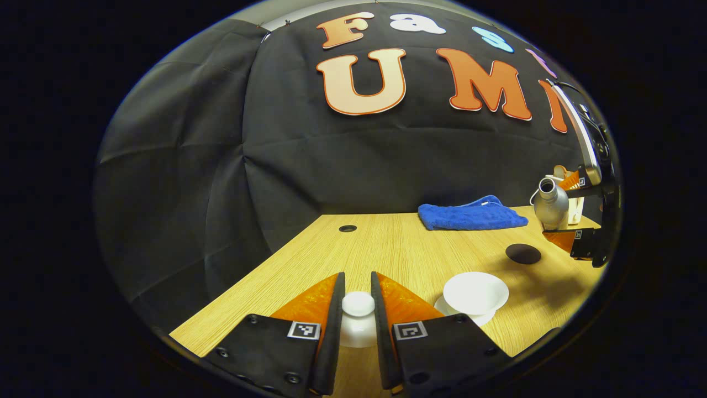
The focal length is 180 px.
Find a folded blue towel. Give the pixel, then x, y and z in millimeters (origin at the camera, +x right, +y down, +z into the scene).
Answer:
[469, 216], at (340, 47, 441)

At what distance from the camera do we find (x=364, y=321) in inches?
3.45

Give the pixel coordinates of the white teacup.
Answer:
(475, 292)

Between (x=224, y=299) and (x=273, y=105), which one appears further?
(x=273, y=105)

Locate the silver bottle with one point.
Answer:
[550,204]

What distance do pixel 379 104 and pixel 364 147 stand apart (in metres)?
0.177

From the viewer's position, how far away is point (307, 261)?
0.368m

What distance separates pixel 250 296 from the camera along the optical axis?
225 mm

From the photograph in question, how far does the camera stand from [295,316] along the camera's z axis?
0.077 meters

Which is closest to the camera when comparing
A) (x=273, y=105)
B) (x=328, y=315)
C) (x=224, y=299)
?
(x=328, y=315)

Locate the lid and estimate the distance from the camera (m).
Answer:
[358,312], 0.093 m

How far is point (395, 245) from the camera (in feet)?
1.357

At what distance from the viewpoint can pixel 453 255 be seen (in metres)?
0.326

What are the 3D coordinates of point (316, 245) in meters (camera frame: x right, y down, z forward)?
(-0.102, 0.128, 0.451)

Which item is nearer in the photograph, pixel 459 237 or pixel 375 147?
pixel 459 237

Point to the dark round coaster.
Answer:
(523, 254)

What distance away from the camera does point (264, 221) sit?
25.97 inches

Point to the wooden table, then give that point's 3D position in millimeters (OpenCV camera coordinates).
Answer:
(386, 249), at (77, 124, 402)

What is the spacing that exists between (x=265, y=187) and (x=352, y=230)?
376 mm

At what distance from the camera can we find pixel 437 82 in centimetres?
40.0

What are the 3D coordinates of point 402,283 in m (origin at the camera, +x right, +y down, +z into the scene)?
(0.083, 0.157, 0.268)

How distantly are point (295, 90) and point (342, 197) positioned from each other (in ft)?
1.611

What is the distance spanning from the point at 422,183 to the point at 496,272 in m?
0.411
